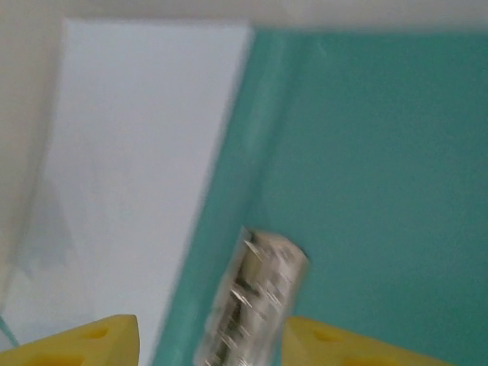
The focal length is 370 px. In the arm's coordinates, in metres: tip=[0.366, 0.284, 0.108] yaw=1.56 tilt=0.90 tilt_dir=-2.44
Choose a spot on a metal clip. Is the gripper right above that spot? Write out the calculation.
Metal clip: pixel (259, 285)
Spot straight below the gripper: (337, 305)
Gap right in the image ≈ -0.038 m
Gap up in the image ≈ 0.008 m
Image right, in the arm's axes = (cos(yaw), sin(yaw)) = (cos(1.56), sin(1.56)) = (0.011, 1.000)
Image up, in the arm's axes = (-sin(yaw), cos(yaw)) = (-1.000, 0.011)
Move = gap right × image right + gap up × image up = -0.038 × (0.011, 1.000) + 0.008 × (-1.000, 0.011) = (-0.008, -0.038) m
Goal = tip + move = (0.366, 0.284) + (-0.008, -0.038) = (0.358, 0.246) m
Distance to move = √((-0.008)² + (-0.038)²) = 0.039 m
Lined up (within 0.02 m)? 0.039 ≥ 0.02, so no
